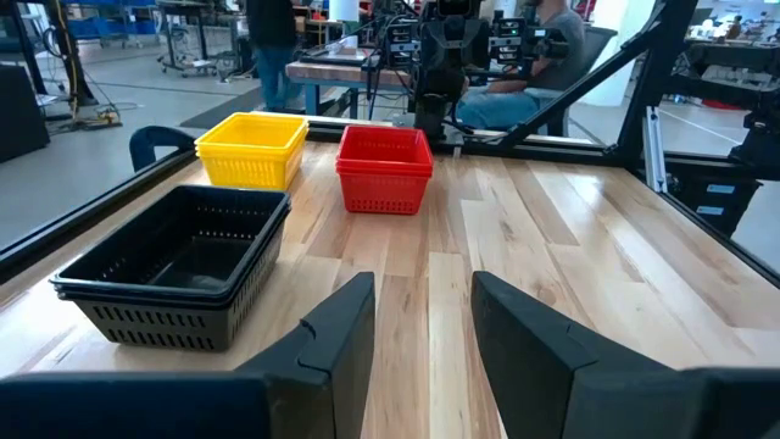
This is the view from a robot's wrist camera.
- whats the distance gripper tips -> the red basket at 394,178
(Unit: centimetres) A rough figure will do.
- roughly 36 cm
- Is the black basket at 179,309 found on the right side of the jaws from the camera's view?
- no
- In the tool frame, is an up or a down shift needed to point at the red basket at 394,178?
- down
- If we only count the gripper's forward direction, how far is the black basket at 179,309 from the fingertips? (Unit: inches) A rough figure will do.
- roughly 5 in
